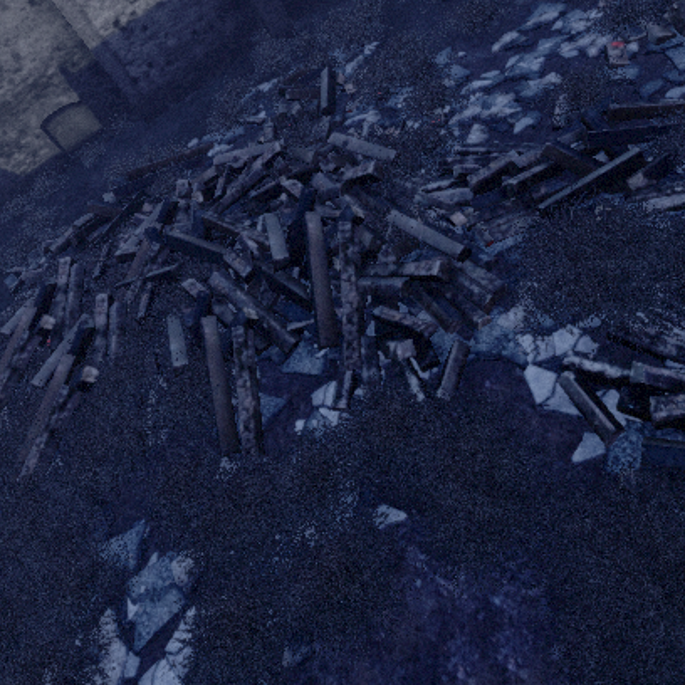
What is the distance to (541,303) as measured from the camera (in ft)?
16.3

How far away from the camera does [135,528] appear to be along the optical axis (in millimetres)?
5814

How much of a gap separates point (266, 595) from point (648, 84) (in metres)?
7.04

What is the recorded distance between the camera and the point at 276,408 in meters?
5.95

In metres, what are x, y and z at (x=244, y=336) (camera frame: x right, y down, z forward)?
(-1.14, -0.09, 6.12)

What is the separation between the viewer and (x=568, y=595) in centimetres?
364

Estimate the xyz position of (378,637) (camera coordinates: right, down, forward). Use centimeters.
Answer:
(25, 217, 432)

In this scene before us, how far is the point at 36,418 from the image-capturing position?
7097mm

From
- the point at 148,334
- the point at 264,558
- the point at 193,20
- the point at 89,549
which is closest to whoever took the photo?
the point at 264,558

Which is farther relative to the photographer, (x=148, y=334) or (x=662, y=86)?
(x=148, y=334)

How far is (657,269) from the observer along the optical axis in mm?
4631

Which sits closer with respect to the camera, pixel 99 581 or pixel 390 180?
pixel 99 581

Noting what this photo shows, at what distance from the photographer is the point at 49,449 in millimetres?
6818

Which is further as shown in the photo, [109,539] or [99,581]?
[109,539]

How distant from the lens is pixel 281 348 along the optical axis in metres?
6.41

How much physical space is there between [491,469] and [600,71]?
18.8 feet

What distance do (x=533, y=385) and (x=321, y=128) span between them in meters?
6.38

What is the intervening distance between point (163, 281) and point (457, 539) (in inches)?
222

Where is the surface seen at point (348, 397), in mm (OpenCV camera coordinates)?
(40, 516, 5464)

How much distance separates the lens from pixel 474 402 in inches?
201

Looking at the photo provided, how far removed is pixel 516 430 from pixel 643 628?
1587mm

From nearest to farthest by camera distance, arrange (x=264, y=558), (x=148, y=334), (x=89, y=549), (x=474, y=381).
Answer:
(x=264, y=558)
(x=474, y=381)
(x=89, y=549)
(x=148, y=334)

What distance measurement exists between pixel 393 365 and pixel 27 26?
13.6 metres
